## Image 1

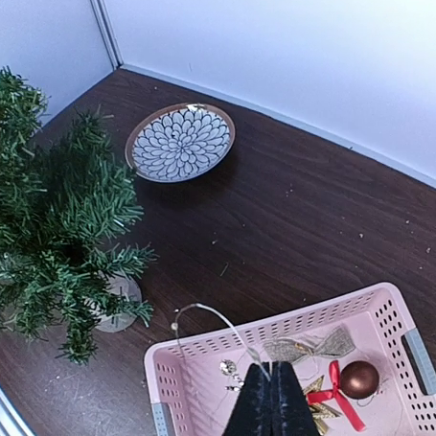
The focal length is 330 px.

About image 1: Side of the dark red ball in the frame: right.
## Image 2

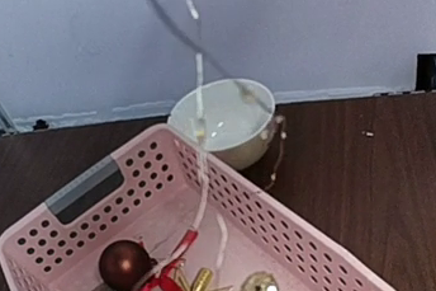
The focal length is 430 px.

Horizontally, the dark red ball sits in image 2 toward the left.
